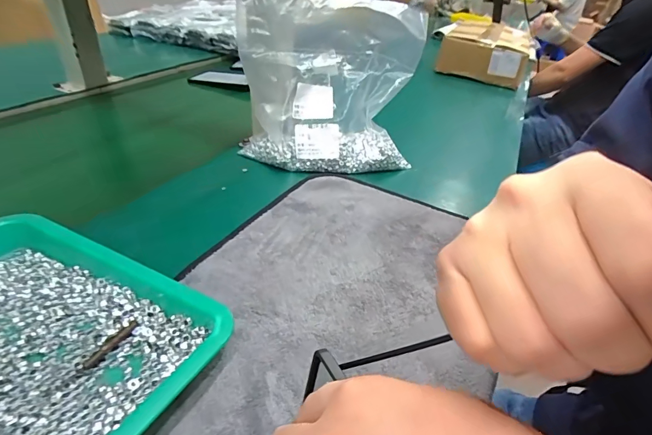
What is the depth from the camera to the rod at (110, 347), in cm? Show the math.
Edges: (83, 371), (136, 321)
Physical span parallel to the image plane ≈ 4.5 cm
Span in pixels = √((136 - 83)² + (371 - 321)²) = 73 px
Focal length ≈ 390 px
Depth = focal length × physical span / span in pixels = 390 × 4.5 / 73 = 24.0 cm
